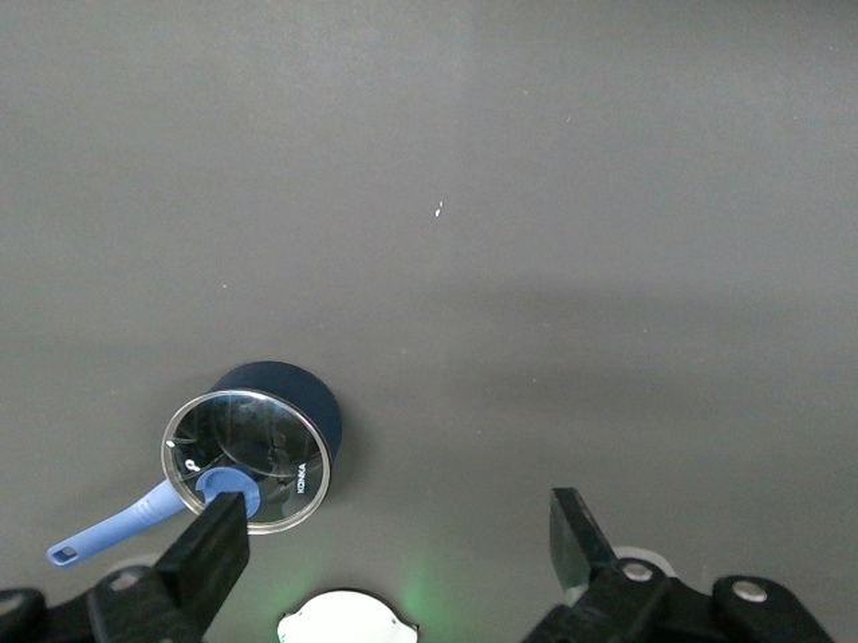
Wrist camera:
In the wrist camera view, aligning the jaws with the light blue handle @ (118, 528) takes a move of 283mm to the left and 152mm down.
The dark blue saucepan @ (275, 415) is located 368mm from the end effector's fingertips.
Judging by eye, the light blue handle @ (118, 528) is 478mm from the camera.
